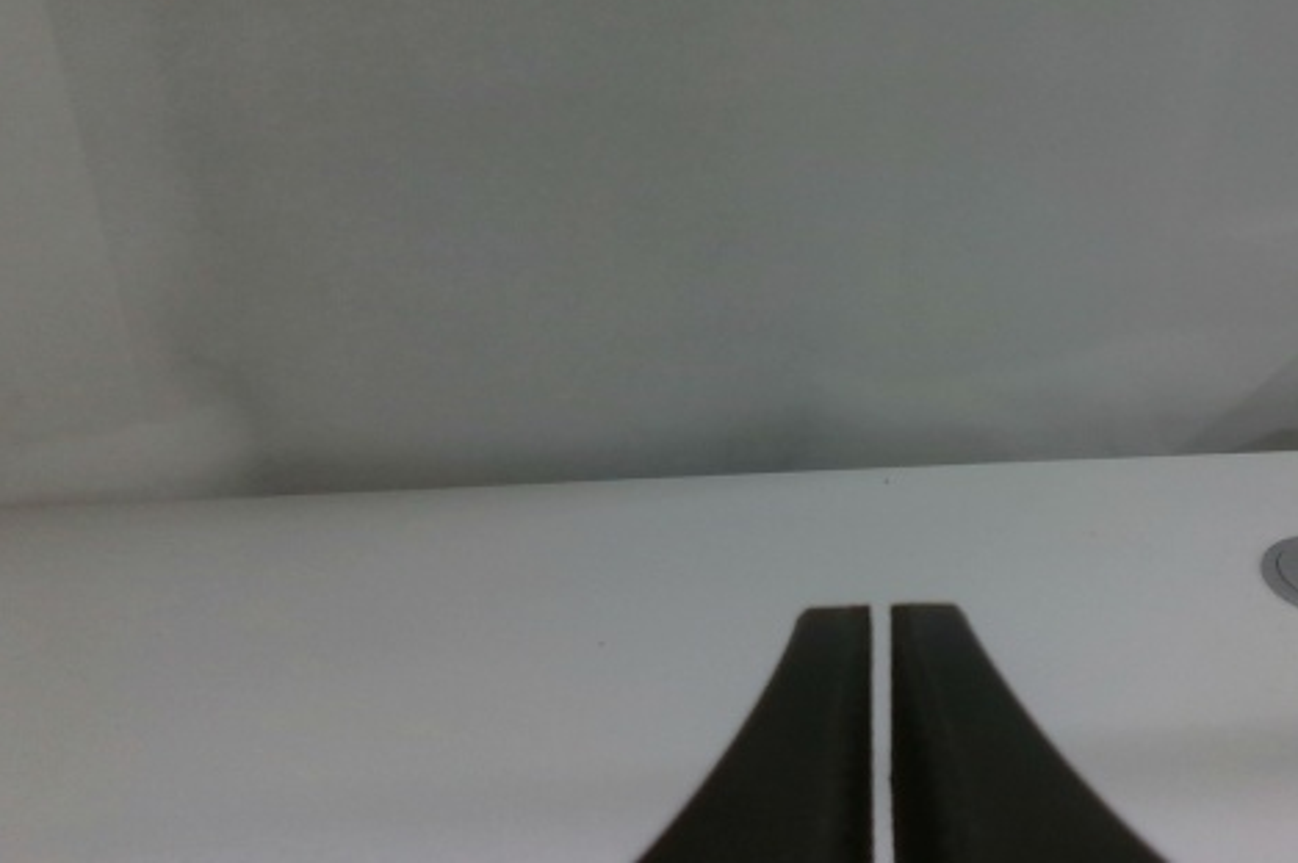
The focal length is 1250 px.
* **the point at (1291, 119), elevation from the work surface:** 148 millimetres
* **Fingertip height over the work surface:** 203 millimetres
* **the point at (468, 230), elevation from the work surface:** 120 millimetres
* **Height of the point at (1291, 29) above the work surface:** 188 millimetres
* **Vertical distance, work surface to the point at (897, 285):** 83 millimetres
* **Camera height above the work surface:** 281 millimetres
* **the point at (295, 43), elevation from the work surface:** 203 millimetres
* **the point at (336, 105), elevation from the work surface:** 177 millimetres
